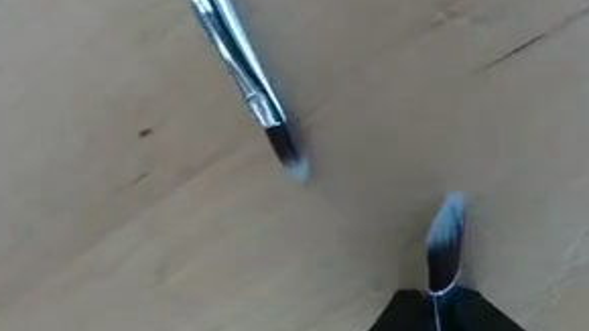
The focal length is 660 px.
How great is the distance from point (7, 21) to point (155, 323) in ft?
0.141

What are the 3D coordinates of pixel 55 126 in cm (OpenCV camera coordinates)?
(-2.9, -0.5, 8.6)

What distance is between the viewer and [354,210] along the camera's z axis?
78 millimetres

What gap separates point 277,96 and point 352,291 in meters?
0.026

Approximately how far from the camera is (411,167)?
0.076 metres

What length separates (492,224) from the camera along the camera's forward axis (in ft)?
0.263

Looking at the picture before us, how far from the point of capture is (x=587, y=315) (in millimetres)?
80

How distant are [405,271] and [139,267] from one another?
0.036 meters

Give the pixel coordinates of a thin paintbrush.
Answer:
[441,248]

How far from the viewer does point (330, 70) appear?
75 millimetres

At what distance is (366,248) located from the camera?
0.079m

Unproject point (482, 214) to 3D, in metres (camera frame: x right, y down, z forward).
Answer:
(0.024, 0.006, 0.080)

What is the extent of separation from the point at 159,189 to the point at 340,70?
0.094 ft

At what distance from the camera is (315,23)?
0.076 metres

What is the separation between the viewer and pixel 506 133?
7.7cm
